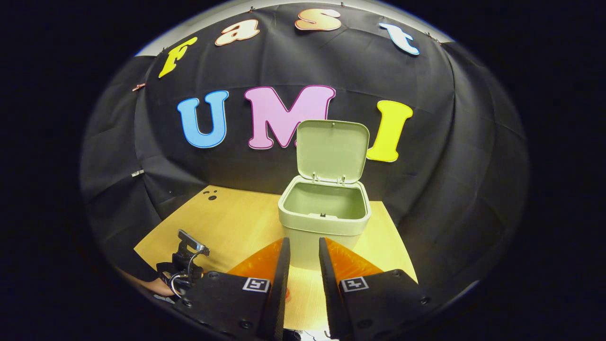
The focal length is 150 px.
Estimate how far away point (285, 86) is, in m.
0.466
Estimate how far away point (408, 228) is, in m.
0.649
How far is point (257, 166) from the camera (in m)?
0.692
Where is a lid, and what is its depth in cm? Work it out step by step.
Pixel: (331, 140)
Edges: (296, 148), (366, 154)
Apparent size = √((366 - 296)² + (154 - 148)²) = 70 px
Actual size ≈ 18.7 cm
Depth = focal length × actual size / apparent size = 150 × 18.7 / 70 = 40.1 cm
